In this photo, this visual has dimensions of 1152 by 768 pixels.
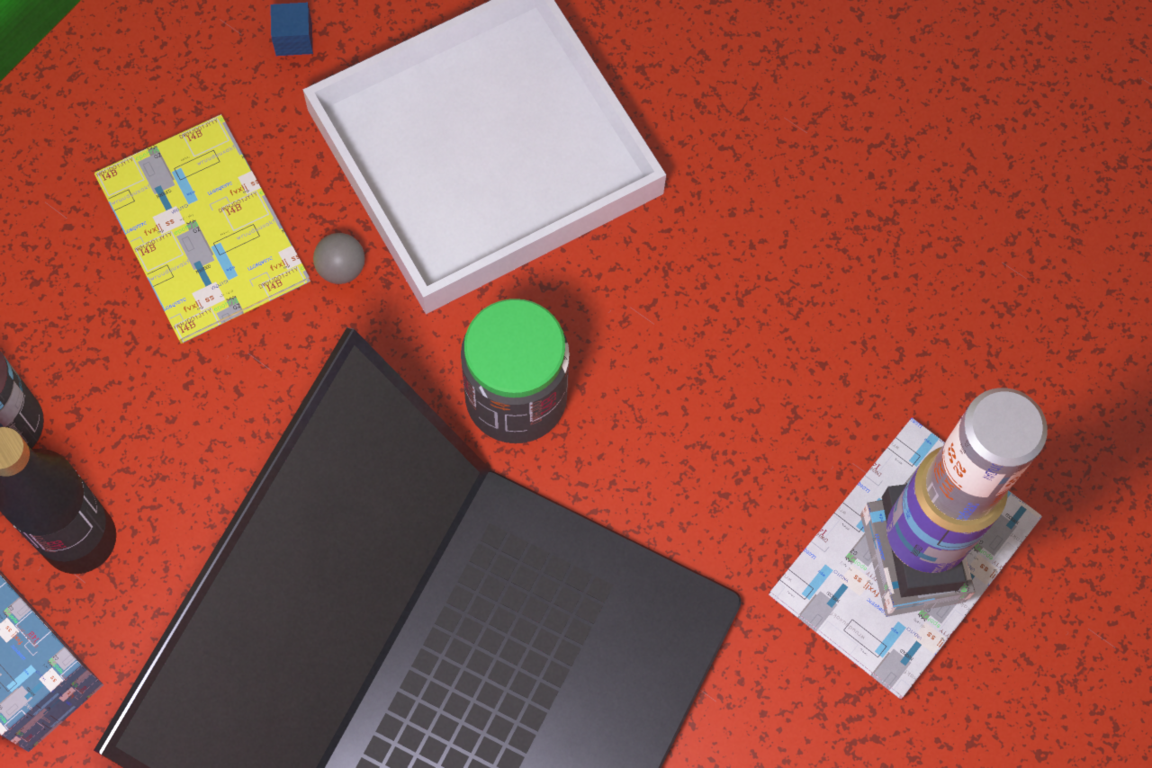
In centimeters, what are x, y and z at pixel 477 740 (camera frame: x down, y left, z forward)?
(27.4, 7.6, 143.1)

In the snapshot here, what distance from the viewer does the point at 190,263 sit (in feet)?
5.14

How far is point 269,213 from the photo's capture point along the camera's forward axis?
1.58 m

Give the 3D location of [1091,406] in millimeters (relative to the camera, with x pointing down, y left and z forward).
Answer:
(18, -428, 1550)

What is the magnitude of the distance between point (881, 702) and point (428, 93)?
64.9 cm

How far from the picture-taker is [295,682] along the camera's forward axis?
4.519ft

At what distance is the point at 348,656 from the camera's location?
1418mm

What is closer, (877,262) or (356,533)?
(356,533)

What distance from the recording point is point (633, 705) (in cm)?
144.4

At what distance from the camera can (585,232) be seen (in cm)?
159.2

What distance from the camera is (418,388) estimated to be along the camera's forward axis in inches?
60.74

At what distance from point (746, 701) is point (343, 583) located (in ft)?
1.08

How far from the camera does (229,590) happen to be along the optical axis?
1.31 m

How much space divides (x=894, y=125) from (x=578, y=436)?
0.40 metres

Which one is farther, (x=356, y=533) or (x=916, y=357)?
(x=916, y=357)

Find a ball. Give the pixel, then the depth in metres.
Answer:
[338, 258], 1.537 metres

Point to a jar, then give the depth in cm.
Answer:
(515, 370), 142.1 cm

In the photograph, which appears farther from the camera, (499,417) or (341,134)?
(341,134)

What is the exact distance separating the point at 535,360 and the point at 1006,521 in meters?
0.41
